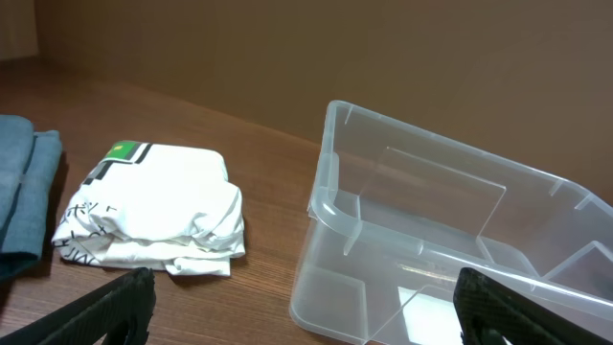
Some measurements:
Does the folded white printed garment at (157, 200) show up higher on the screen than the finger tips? Yes.
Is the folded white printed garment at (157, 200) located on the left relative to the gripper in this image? yes
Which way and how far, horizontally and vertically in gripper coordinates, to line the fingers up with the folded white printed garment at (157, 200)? It's 14.5cm to the left and 8.4cm down.
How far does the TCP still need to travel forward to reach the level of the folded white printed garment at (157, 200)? Close to 18.7cm.
